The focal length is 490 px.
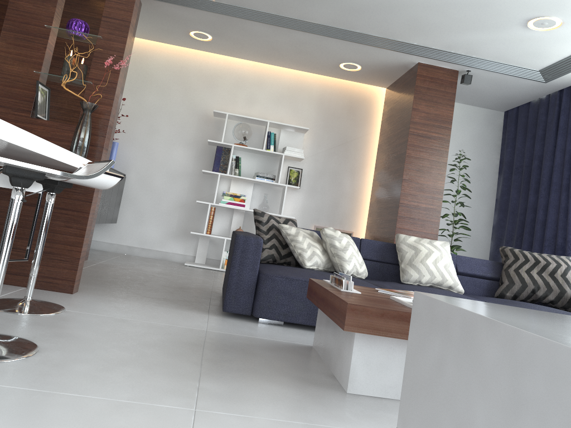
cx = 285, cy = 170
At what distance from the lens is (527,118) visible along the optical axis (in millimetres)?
5929

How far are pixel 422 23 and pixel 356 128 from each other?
211 centimetres

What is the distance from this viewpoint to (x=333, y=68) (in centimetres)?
586

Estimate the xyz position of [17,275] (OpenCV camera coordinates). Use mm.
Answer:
(-1545, 604, 2835)

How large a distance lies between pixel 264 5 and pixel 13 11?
217 cm

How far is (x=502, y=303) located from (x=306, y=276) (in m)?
1.56

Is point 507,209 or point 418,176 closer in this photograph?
point 418,176

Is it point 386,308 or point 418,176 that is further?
point 418,176

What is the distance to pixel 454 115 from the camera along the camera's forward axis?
6.33 metres

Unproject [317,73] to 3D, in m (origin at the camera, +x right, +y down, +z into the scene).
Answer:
(0.39, -1.20, 6.14)

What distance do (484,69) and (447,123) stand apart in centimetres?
67

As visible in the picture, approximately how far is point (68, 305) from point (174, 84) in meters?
3.90

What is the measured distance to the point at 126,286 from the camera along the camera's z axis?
3.47 meters

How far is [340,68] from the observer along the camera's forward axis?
5.82m

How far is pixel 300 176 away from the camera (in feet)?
20.0

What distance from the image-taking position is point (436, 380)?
1.94ft

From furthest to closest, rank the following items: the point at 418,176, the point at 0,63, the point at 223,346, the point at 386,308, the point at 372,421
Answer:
the point at 418,176 → the point at 0,63 → the point at 223,346 → the point at 386,308 → the point at 372,421

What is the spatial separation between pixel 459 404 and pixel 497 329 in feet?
0.36

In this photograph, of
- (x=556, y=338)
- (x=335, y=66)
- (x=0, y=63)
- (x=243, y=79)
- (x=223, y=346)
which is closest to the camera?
(x=556, y=338)

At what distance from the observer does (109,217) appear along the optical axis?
5.31 metres

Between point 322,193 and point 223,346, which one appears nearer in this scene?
point 223,346

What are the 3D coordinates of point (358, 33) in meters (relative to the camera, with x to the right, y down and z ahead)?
(0.71, -1.32, 4.77)

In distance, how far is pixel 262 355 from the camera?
219 centimetres
